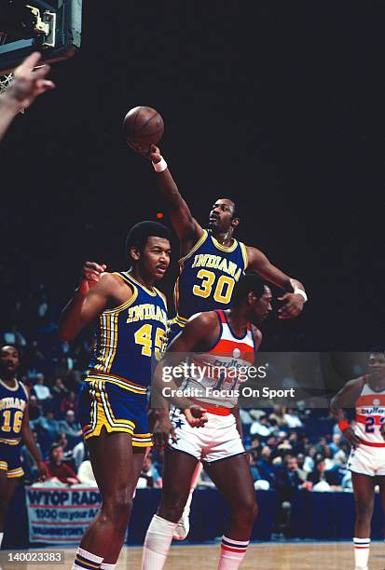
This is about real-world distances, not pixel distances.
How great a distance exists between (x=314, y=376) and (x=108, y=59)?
950cm

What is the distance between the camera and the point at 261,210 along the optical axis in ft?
56.6

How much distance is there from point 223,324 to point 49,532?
565cm

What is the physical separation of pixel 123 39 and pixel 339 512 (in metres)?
8.04

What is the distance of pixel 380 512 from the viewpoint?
12.3 meters

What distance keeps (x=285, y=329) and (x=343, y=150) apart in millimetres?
6669

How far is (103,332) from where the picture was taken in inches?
193

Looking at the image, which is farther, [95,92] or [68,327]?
[95,92]

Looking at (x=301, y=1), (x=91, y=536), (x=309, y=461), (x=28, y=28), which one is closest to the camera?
(x=91, y=536)

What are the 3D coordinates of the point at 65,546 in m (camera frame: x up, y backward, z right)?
(-3.27, -9.86, -1.59)

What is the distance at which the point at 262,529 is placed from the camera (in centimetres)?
1174

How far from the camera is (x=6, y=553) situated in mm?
9203

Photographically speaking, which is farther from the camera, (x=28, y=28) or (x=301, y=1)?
(x=301, y=1)

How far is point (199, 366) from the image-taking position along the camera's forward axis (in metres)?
5.50

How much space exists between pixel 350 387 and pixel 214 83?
6851 millimetres

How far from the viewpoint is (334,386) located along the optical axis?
1869 centimetres

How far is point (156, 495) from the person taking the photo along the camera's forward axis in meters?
10.7

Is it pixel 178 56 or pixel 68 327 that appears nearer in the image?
pixel 68 327

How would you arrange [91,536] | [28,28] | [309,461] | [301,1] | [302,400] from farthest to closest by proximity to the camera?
[302,400] > [309,461] > [301,1] > [28,28] > [91,536]

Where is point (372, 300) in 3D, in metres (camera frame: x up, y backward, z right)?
(-0.37, -19.14, 4.37)

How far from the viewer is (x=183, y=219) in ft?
20.0

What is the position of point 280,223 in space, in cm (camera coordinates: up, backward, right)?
(137, -1764, 196)

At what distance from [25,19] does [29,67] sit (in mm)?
3563
